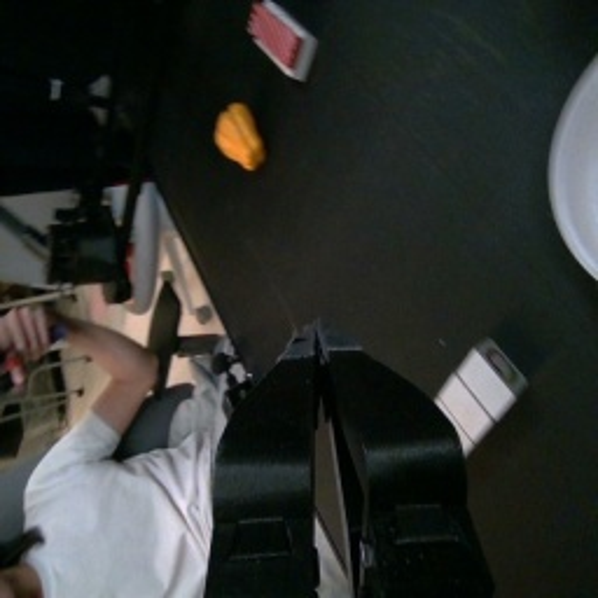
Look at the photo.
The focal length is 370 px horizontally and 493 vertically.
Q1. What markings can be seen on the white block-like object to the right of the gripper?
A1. It has dark lines running across it that divide it into sections.

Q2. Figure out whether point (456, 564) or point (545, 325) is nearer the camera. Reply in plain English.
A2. Point (456, 564) is nearer.

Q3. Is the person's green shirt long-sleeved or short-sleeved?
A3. Short-sleeved, but it's white, not green.

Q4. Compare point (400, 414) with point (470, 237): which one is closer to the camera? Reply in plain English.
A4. Point (400, 414) is closer.

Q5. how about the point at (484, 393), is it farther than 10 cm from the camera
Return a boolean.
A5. True

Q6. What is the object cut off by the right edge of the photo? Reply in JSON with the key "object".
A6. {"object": "white bowl or plate"}

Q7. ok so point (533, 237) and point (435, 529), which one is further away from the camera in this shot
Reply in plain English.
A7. The more distant is point (533, 237).

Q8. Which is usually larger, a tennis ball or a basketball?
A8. A basketball

